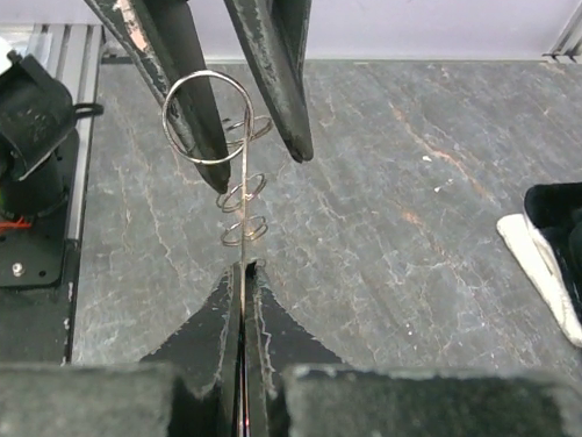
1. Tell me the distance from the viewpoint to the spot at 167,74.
4.9 inches
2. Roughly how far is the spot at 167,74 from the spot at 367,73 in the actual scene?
23.5 inches
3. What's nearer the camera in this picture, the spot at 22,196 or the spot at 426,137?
the spot at 22,196
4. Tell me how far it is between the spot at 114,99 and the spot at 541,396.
24.3 inches
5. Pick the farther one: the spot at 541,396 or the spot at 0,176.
the spot at 0,176
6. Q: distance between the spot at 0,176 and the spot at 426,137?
18.3 inches
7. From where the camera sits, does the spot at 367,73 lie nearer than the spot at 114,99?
no
